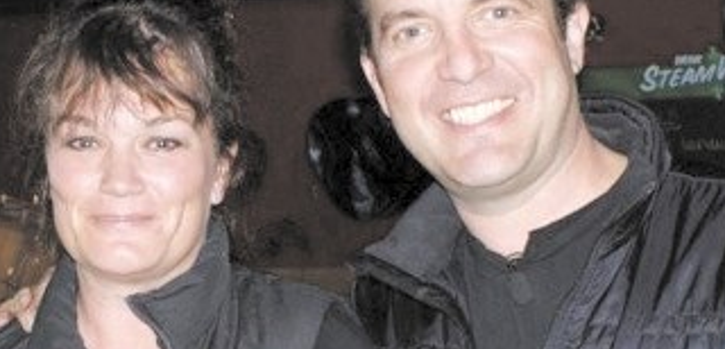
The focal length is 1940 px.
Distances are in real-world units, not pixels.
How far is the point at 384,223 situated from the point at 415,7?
24.4ft

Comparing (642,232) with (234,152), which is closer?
(642,232)

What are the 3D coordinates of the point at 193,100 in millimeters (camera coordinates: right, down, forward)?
(-220, -96, 2527)

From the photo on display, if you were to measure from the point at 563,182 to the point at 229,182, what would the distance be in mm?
529

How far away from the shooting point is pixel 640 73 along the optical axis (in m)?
9.10

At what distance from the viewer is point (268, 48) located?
33.1 ft

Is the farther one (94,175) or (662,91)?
(662,91)

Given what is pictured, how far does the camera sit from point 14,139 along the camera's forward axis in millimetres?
2695

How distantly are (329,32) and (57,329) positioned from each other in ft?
24.5

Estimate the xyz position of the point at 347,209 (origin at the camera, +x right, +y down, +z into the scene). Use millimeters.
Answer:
(-74, 174, 9657)

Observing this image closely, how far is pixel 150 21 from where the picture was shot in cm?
255

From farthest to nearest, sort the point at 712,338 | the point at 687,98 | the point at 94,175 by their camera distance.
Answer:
the point at 687,98
the point at 94,175
the point at 712,338

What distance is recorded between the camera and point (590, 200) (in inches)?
91.7

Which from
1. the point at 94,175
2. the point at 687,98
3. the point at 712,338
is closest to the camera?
the point at 712,338

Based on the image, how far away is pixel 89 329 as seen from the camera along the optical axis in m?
2.58

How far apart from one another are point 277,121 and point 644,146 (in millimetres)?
7741

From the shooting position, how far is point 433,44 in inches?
91.9

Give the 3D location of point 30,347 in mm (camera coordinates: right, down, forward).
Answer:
(-443, 231, 2566)

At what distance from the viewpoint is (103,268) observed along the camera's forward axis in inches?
98.4

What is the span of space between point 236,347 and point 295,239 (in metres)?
7.36

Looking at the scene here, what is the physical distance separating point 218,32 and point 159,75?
0.13 metres

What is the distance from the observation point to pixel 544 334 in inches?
88.7
